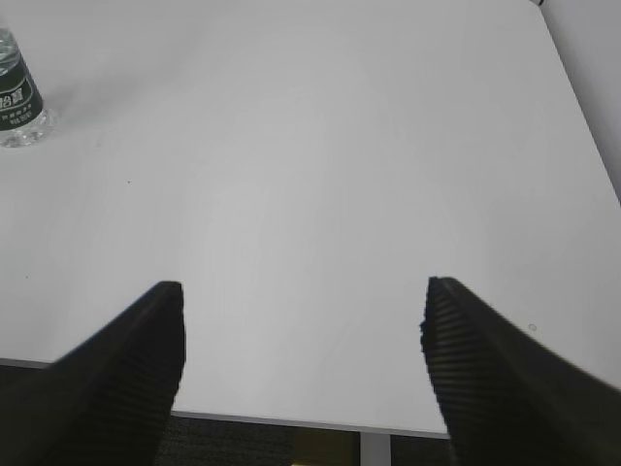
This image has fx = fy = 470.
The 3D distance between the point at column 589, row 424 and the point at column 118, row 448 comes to 0.072m.
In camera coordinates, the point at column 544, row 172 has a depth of 0.481m.
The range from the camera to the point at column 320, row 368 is 0.345m.
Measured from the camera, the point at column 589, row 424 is 0.063m away.
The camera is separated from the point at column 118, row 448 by 0.081m.
